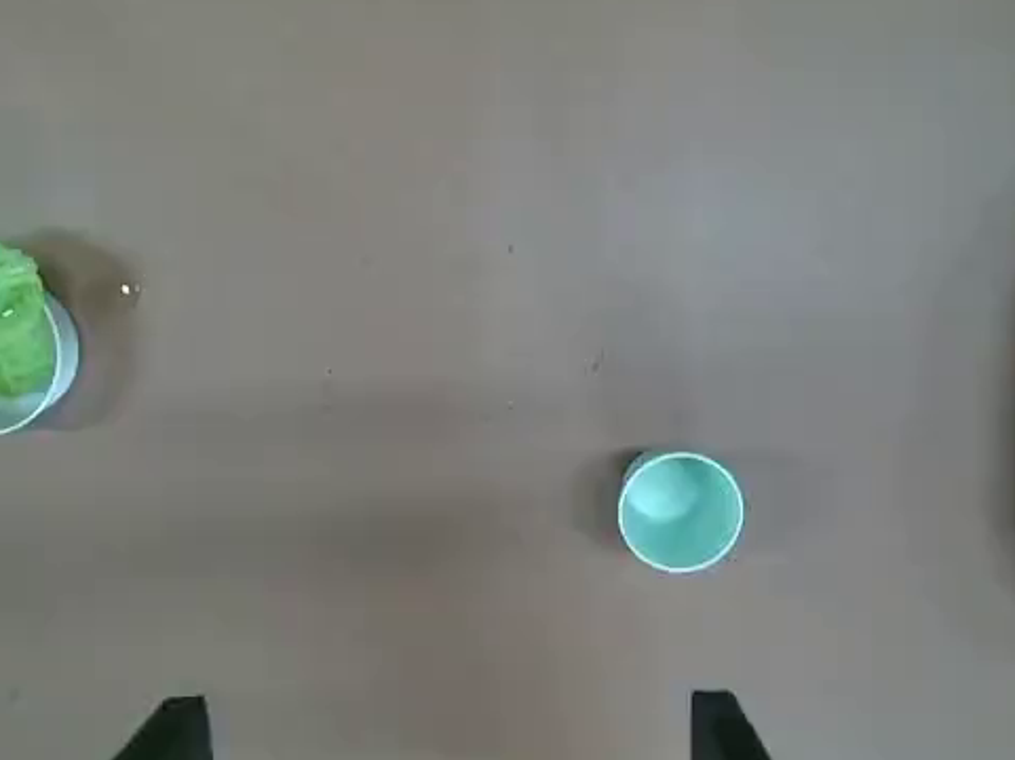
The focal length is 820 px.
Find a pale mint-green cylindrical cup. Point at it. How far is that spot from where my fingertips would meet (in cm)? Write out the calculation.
Where the fingertips would meet: at (458, 699), depth ≈ 15.6 cm
Pale mint-green cylindrical cup: at (680, 505), depth ≈ 56.9 cm
Ahead = object depth - fingertip depth = 56.9 - 15.6 = 41.3 cm
Right of the fingertips ≈ 13.2 cm
Down from the fingertips ≈ 1.0 cm
Distance = sqrt(ahead^2 + right^2 + down^2) = sqrt(41.3^2 + 13.2^2 + 1.0^2) = 43.4 cm
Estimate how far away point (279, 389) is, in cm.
60.1
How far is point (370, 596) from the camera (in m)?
0.617
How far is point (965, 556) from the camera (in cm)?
58.9
